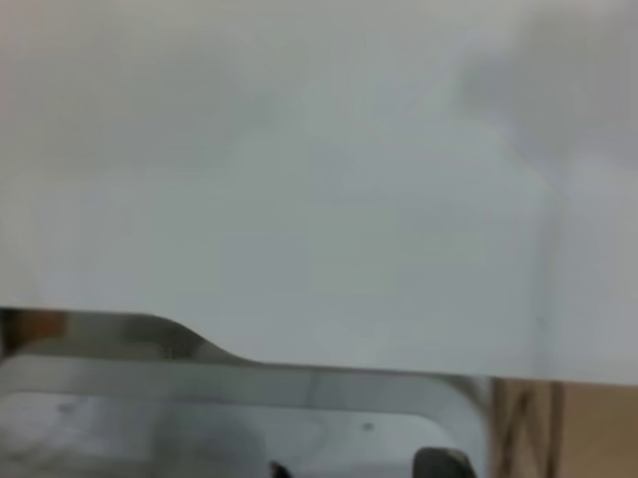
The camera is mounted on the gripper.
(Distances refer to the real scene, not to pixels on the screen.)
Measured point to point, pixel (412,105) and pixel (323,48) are 5 cm apart.
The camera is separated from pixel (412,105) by 37 cm.
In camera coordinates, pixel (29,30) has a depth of 39 cm.
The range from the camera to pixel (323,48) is 37 cm.
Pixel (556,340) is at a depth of 40 cm.
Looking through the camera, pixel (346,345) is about 42 cm away.
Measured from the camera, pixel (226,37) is 37 cm away.
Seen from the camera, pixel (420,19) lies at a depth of 36 cm.
